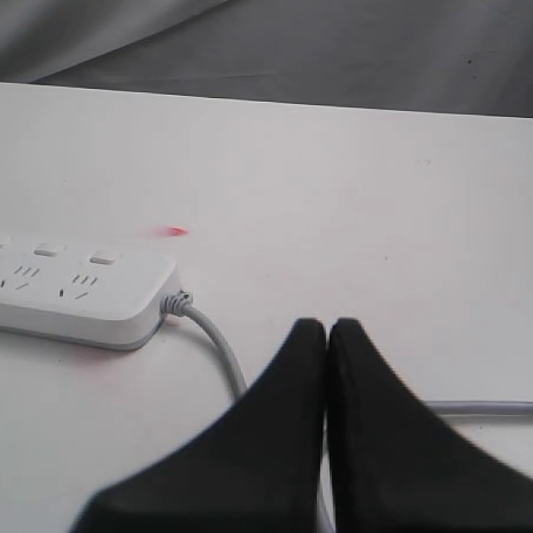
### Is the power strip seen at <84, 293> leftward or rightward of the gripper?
Left, no doubt.

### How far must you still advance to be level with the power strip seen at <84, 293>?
Still 0.217m.

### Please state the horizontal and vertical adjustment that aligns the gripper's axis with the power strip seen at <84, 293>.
It's 0.142m to the left and 0.087m down in the gripper's frame.

